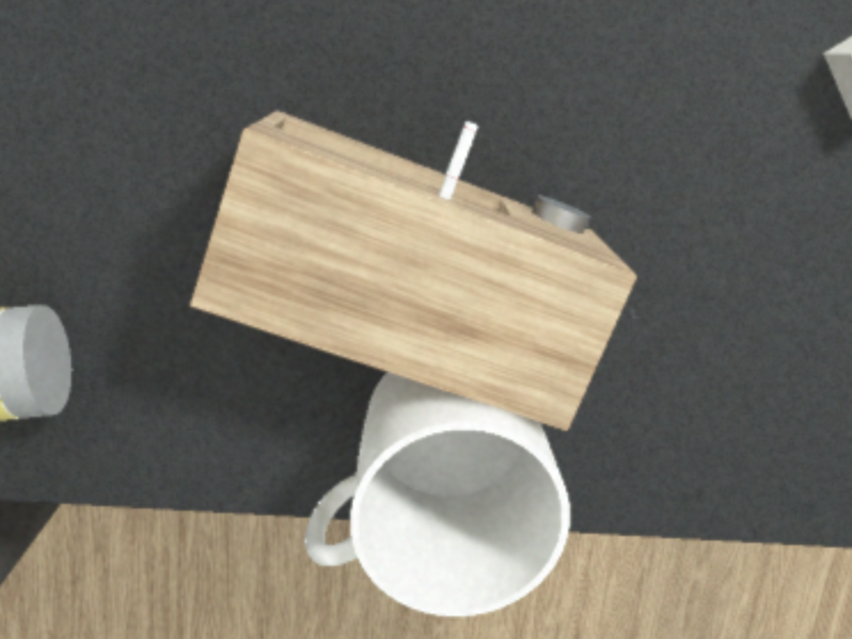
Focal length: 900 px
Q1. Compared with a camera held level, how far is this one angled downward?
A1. About 73°.

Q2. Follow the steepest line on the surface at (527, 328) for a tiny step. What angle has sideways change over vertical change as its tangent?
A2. About 90°.

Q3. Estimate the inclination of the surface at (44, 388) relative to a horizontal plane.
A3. About 89°.

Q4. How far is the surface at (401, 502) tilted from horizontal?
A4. About 88°.

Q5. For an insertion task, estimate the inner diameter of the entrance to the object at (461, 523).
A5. About 93 millimeters.

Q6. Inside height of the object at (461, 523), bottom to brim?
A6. About 108 millimeters.

